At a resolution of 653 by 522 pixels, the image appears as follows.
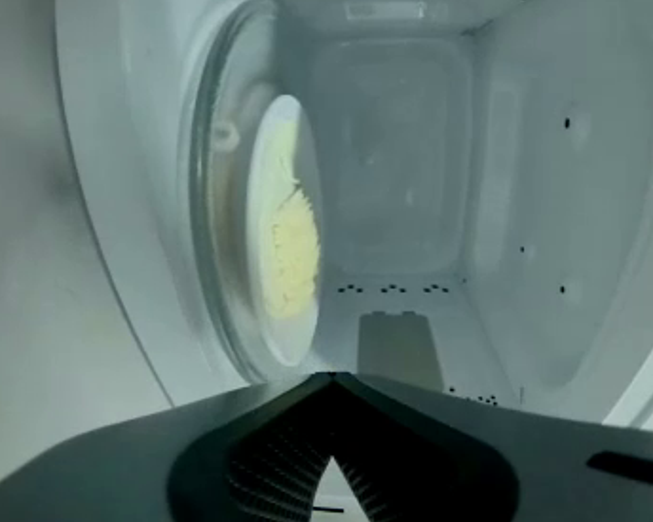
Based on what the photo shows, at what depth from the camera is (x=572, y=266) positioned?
6.20 inches

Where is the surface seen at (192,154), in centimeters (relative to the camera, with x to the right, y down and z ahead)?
(-4.6, -3.6, 9.0)

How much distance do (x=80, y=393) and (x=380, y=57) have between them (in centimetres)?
33.3

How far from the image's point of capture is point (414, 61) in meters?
0.239

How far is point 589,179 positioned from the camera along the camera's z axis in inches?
5.29

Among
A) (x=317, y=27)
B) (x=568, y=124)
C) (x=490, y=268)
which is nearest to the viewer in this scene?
(x=568, y=124)

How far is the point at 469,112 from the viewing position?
0.256 metres

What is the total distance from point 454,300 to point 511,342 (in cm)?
9.3

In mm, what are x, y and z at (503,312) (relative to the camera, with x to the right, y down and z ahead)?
(165, 50, 244)

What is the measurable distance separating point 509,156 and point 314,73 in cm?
20.1

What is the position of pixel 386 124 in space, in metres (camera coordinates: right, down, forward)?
(0.062, -0.141, 0.273)

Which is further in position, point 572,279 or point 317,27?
point 317,27

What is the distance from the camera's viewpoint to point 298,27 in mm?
199

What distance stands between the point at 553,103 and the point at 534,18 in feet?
0.222

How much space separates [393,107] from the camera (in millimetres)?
264

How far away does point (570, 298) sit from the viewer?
0.520 feet

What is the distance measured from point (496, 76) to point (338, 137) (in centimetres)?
16.6

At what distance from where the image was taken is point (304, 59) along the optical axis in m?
0.230

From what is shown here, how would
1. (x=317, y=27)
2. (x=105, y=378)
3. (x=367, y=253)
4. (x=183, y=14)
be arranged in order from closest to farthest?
(x=183, y=14), (x=105, y=378), (x=317, y=27), (x=367, y=253)

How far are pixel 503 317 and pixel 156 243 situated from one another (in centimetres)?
27.7

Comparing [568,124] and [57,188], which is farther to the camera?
[568,124]

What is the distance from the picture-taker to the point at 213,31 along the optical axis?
3.46 inches

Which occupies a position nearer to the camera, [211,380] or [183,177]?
[183,177]
